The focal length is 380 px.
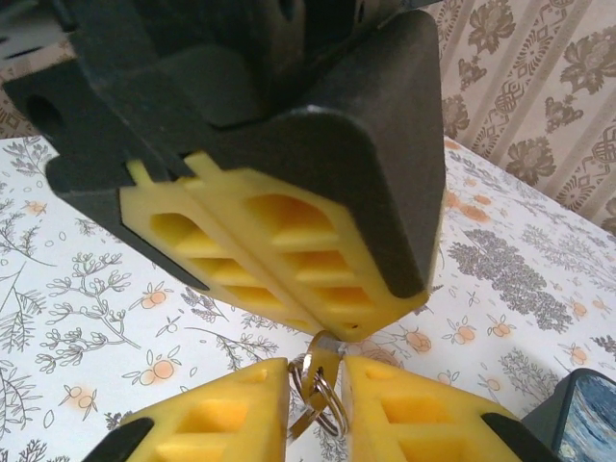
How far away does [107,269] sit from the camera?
0.925 feet

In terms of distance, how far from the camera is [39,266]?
274 millimetres

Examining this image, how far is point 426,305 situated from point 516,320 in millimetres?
79

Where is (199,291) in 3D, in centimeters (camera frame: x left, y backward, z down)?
(2.4, -8.2, 1.3)

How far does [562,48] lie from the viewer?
0.457 meters

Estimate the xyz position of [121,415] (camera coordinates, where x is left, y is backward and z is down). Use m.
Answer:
(0.106, -0.208, 0.103)

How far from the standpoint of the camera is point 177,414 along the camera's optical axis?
0.065m

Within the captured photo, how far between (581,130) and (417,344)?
38.2cm

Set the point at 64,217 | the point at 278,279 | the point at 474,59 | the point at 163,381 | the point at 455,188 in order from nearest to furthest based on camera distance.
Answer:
1. the point at 278,279
2. the point at 163,381
3. the point at 64,217
4. the point at 455,188
5. the point at 474,59

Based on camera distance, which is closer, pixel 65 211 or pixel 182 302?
pixel 182 302

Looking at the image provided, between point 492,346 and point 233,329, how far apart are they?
199 millimetres

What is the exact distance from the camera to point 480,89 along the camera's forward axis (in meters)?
0.550

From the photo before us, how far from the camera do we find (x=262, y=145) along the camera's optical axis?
0.037 meters

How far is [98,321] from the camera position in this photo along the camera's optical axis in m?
0.249

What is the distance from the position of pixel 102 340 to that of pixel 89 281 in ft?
0.177

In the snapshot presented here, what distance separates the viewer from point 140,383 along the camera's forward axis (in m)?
0.223

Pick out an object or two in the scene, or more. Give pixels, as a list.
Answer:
- key ring (327, 404)

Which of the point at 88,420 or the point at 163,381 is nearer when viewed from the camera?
the point at 88,420
